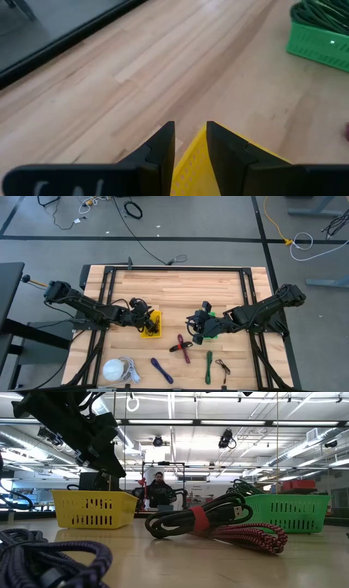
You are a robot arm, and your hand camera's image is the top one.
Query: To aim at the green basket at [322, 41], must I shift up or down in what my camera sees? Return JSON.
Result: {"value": "up"}
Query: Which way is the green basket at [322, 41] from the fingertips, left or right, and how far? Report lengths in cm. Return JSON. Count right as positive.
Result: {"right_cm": 19.8}
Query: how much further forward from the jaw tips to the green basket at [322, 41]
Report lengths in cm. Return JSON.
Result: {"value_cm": 16.7}
